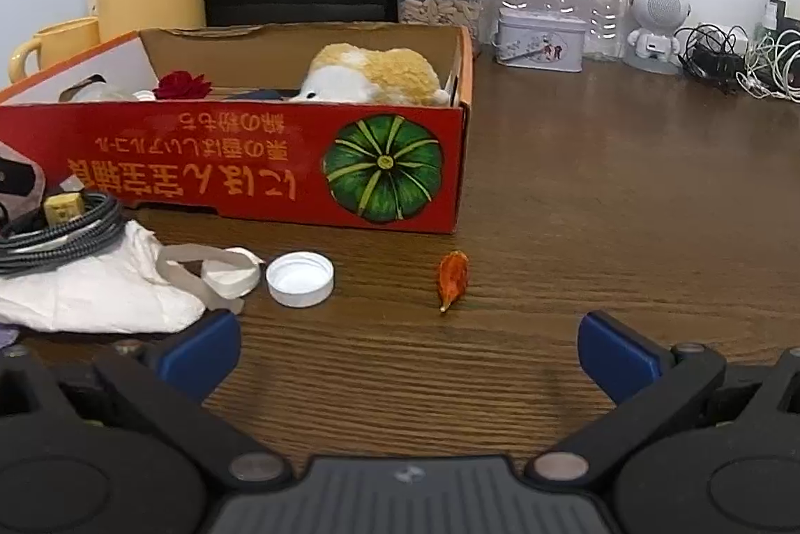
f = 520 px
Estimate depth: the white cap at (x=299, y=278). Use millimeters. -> 221 mm.
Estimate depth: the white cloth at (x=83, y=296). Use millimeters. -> 184 mm.
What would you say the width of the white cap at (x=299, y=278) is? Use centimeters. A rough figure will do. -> 3 cm.
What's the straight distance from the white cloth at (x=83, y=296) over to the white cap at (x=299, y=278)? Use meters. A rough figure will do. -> 0.10 m.
